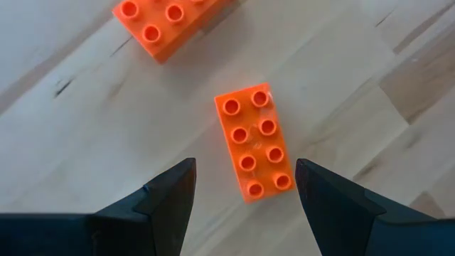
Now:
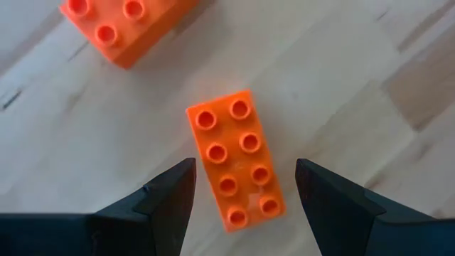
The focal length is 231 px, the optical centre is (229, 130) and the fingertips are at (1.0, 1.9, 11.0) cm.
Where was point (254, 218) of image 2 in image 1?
[269, 190]
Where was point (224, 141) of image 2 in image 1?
[245, 125]
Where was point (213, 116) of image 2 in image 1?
[238, 103]
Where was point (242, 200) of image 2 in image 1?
[259, 175]
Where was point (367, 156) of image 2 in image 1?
[365, 143]
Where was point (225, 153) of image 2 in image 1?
[246, 135]
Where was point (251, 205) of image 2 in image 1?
[266, 179]
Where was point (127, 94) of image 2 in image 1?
[161, 86]
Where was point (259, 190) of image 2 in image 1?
[274, 167]
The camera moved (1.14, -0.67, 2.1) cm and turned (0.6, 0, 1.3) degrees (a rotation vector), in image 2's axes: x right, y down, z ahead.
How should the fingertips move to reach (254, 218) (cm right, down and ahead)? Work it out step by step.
Same point in image 1: (269, 190)
Lens distortion: small
With the camera's turn undone = (269, 190) rotated by (-0.6, 0, -1.3) degrees = (270, 192)
Parallax in y = 192 - 218 = -26 px
Pixels from centre = 192 - 130 = 62 px
Depth = (focal length * move down - pixels from centre * move ahead) / parallax = (231 * (-0.67) - 62 * 2.1) / (-26) = (-154.77 - 130.2) / (-26) = -284.97 / (-26) = 11.0 cm
Right of the camera = (x - centre x) * depth / focal length = (254 - 229) * 11.0 / 231 = 1.2 cm
Down from the camera = (y - centre y) * depth / focal length = (218 - 130) * 11.0 / 231 = 4.2 cm
From the fingertips = (right, down, depth) - fingertips = (1.2, 4.2, 11.0) - (1.0, 1.9, 11.0) = (0.2, 2.3, 0.0) cm
If I closed now, would that point be between the fingertips? no
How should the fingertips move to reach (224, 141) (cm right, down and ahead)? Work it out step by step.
Same point in image 1: (245, 125)
Lens distortion: small
With the camera's turn undone = (245, 125) rotated by (-0.6, 0, -1.3) degrees = (245, 127)
Parallax in x = 245 - 224 = 21 px
Pixels from centre = 245 - 229 = 16 px
Depth = (focal length * move right - pixels from centre * move ahead) / parallax = (231 * 1.14 - 16 * 2.1) / 21 = (263.34 - 33.6) / 21 = 229.74 / 21 = 10.9 cm
Right of the camera = (x - centre x) * depth / focal length = (224 - 229) * 10.9 / 231 = -0.2 cm
Down from the camera = (y - centre y) * depth / focal length = (141 - 130) * 10.9 / 231 = 0.5 cm
From the fingertips = (right, down, depth) - fingertips = (-0.2, 0.5, 10.9) - (1.0, 1.9, 11.0) = (-1.2, -1.4, -0.1) cm
If I closed now, would that point be between the fingertips? maybe
